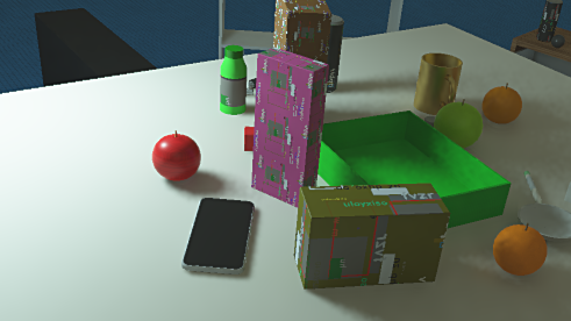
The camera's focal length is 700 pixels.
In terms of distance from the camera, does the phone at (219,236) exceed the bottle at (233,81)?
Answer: nope
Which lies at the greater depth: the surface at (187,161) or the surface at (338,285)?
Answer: the surface at (187,161)
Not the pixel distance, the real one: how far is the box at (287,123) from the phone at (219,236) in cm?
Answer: approximately 17.1 cm
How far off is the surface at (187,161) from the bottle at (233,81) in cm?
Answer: approximately 24.8 cm
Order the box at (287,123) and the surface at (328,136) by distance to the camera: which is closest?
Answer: the box at (287,123)
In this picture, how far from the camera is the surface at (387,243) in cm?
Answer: approximately 78.8 cm
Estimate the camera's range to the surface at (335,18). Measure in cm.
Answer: approximately 126.6 cm
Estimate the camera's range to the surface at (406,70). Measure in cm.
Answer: approximately 144.1 cm
